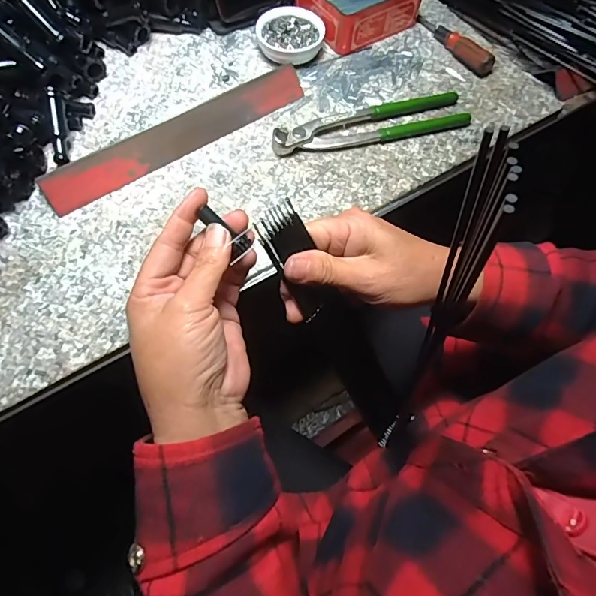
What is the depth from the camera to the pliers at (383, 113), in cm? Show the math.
Edge pixels: (272, 149), (470, 114)
True span parallel to the image plane: about 19.6 cm
Apparent span = sqrt((470 - 272)^2 + (149 - 114)^2) = 201 px
Focal length: about 430 px
Distance = focal length * true span / apparent span = 430 * 19.6 / 201 = 41.9 cm
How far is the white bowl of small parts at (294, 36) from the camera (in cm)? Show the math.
Edge pixels: (255, 32), (325, 32)
True span parallel to the image plane: about 7.7 cm
Apparent span = 325 - 255 = 70 px
Distance = focal length * true span / apparent span = 430 * 7.7 / 70 = 47.3 cm
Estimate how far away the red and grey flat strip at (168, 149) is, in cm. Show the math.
Edge pixels: (46, 199), (296, 75)
True span parallel to the image plane: about 25.9 cm
Apparent span = sqrt((296 - 46)^2 + (199 - 75)^2) = 279 px
Distance = focal length * true span / apparent span = 430 * 25.9 / 279 = 39.9 cm
